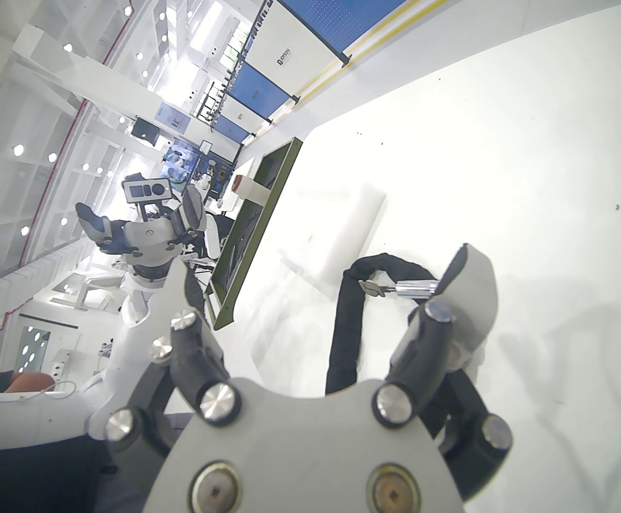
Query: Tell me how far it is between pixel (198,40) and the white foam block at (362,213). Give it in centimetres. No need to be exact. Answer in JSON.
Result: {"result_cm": 746}
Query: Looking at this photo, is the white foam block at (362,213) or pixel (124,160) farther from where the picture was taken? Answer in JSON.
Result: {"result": "pixel (124,160)"}
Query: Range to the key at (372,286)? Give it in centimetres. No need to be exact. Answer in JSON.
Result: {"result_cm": 30}
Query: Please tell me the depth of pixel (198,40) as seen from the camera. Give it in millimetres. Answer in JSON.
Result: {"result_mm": 5224}
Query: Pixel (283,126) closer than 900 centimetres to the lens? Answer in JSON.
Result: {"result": true}
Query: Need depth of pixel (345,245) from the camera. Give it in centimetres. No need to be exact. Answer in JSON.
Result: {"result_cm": 33}
